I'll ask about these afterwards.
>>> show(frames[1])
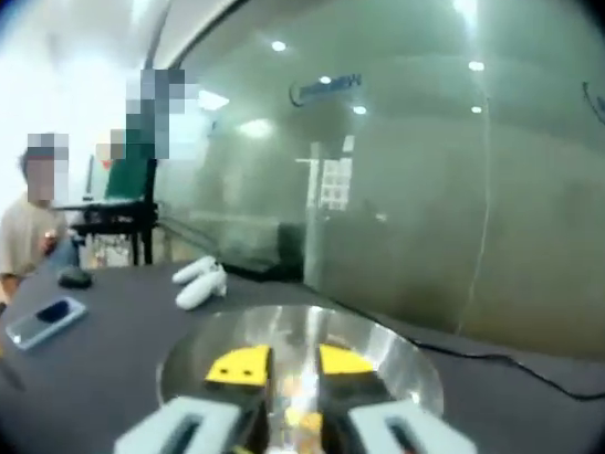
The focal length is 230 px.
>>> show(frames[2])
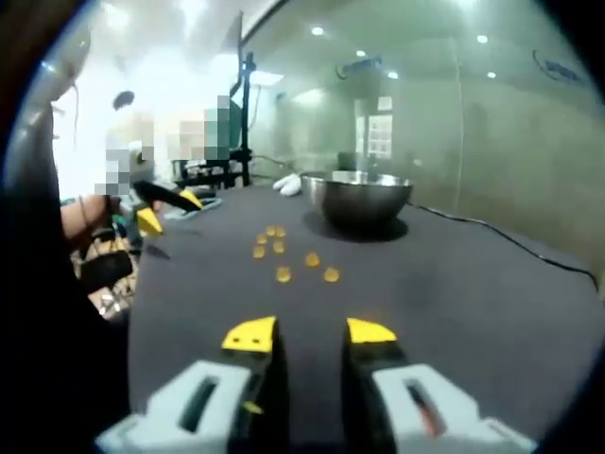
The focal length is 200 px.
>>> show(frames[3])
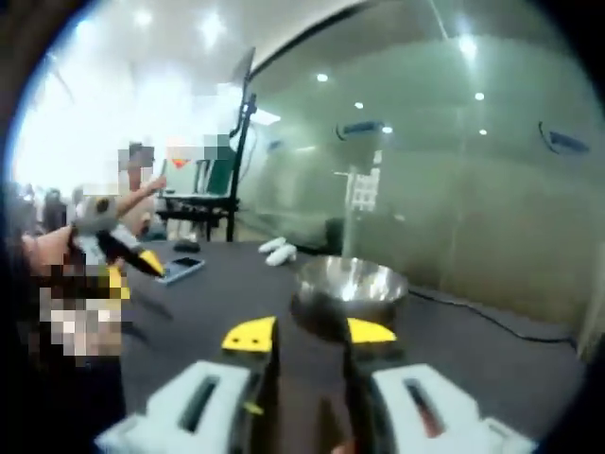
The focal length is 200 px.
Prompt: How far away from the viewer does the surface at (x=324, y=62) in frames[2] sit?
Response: The surface at (x=324, y=62) in frames[2] sits about 697 mm away.

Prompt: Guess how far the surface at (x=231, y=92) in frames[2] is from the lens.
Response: It's about 680 mm away.

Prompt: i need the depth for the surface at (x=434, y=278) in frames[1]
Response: It's 381 mm away.

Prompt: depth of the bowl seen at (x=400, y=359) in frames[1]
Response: Looks like 169 mm.

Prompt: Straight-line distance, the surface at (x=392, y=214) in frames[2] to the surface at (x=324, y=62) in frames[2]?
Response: Just about 877 mm.

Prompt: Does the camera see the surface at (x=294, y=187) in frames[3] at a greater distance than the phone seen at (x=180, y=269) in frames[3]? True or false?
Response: True.

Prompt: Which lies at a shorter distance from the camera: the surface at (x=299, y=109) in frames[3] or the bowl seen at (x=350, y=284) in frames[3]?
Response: The bowl seen at (x=350, y=284) in frames[3] is closest.

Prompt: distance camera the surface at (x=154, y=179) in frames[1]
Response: About 682 mm from the camera.

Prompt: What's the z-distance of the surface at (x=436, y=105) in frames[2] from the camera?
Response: It's roughly 417 mm from the lens.

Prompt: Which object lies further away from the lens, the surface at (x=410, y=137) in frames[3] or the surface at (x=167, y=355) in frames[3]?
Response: Farther: the surface at (x=410, y=137) in frames[3]

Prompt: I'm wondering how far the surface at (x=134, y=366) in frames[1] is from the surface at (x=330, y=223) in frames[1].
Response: Approximately 483 mm.

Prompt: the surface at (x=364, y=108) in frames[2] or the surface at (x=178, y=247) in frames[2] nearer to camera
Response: The surface at (x=178, y=247) in frames[2] is closer to the camera.

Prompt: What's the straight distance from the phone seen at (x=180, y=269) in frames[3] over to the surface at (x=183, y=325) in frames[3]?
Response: My estimate is 212 mm.

